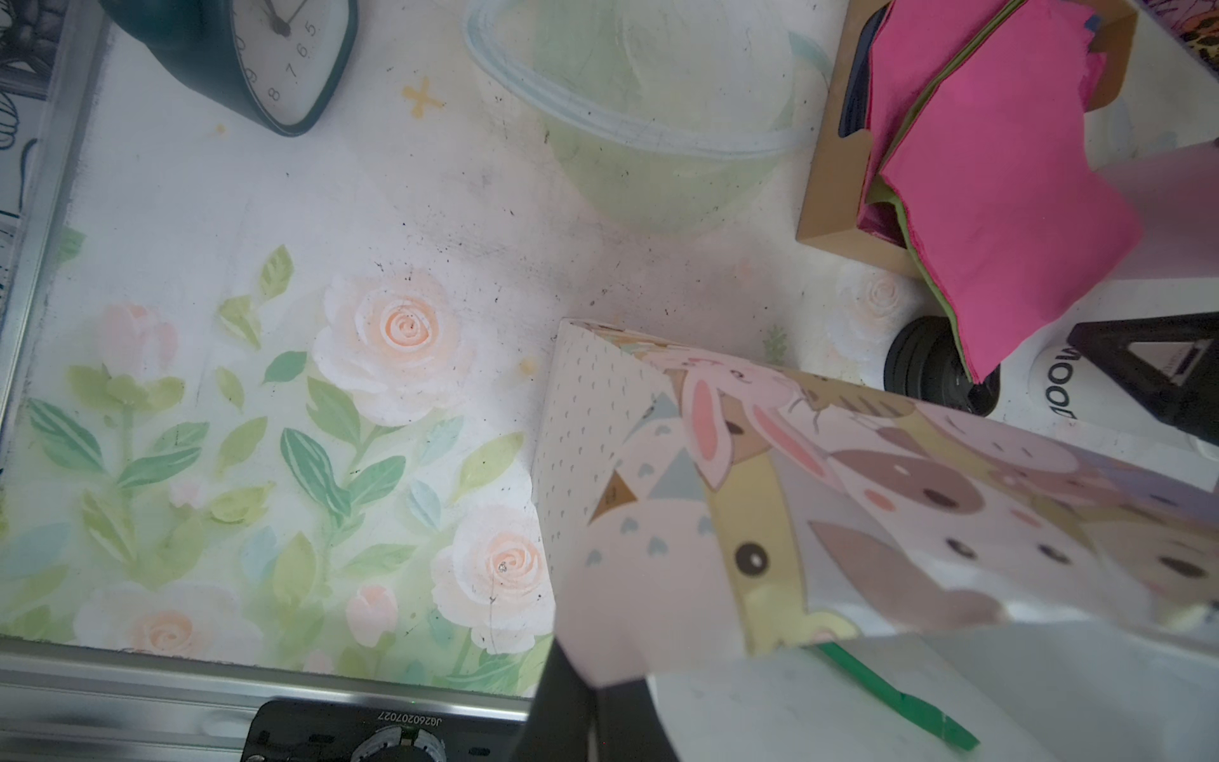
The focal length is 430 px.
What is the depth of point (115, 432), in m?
0.246
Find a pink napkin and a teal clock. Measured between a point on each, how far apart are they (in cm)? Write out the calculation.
Pink napkin: at (1022, 228), depth ≈ 34.8 cm
Teal clock: at (260, 54), depth ≈ 20.2 cm
Gap across the image ≈ 50.8 cm
Depth gap = 34.8 - 20.2 = 14.6 cm
Total distance = sqrt(gap across the image^2 + depth gap^2) = sqrt(50.8^2 + 14.6^2) = 52.9 cm
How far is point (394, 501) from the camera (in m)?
0.289
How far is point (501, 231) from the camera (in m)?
0.284
